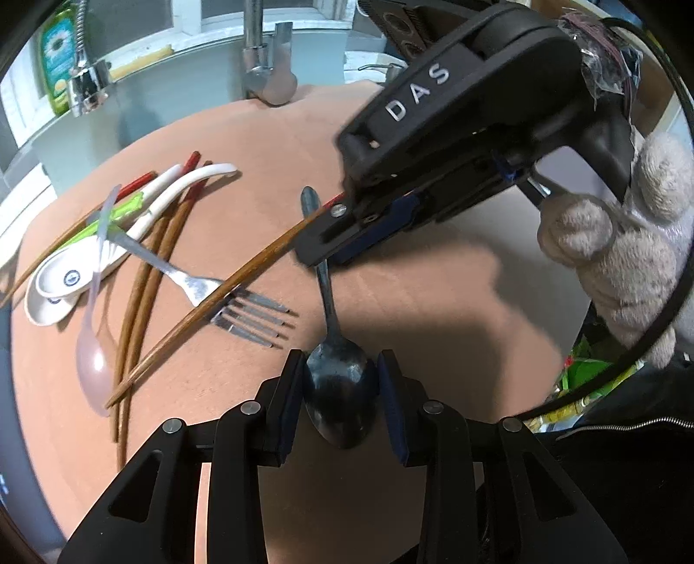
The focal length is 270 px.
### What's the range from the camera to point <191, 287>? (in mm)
131 millimeters

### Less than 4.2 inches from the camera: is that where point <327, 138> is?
no

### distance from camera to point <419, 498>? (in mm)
98 millimeters

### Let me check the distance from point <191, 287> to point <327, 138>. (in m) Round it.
0.17 meters

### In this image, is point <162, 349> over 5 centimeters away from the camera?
yes

